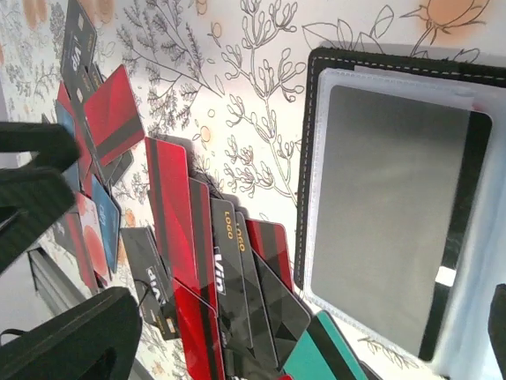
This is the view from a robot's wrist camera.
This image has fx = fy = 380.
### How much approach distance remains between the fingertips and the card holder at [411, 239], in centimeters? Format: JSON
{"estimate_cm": 3}

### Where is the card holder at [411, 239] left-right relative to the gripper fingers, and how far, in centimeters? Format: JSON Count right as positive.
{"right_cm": 3}

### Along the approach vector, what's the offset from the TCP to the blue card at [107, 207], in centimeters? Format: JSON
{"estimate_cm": 21}

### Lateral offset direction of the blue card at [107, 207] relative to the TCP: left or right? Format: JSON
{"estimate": "left"}

